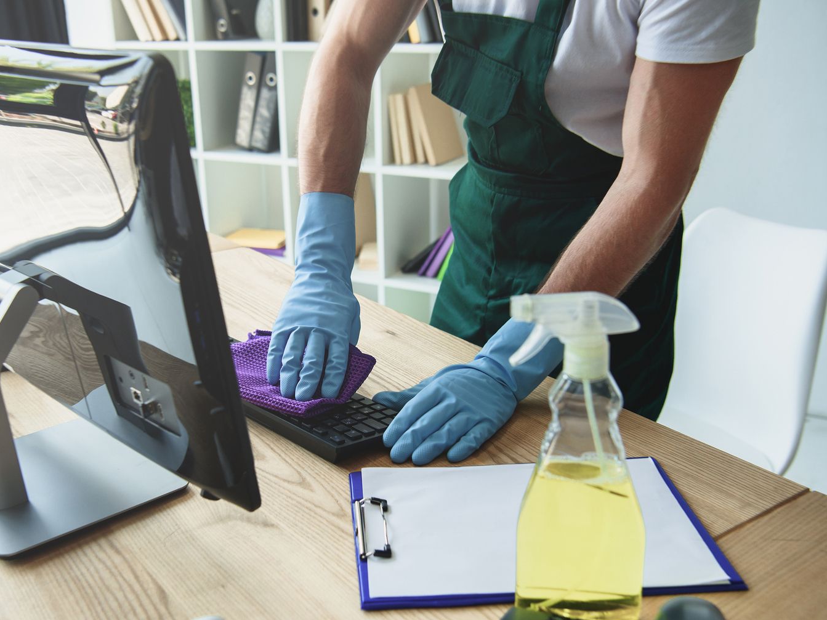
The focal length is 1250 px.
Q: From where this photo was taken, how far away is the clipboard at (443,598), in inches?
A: ~40.1 in
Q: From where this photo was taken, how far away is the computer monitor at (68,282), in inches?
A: ~41.7 in
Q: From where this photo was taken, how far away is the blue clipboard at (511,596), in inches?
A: ~40.0 in
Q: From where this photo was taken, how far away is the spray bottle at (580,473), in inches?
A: ~35.8 in
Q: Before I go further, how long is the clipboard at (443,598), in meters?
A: ~0.318 m
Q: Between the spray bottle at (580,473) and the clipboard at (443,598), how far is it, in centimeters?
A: ~18.2 cm
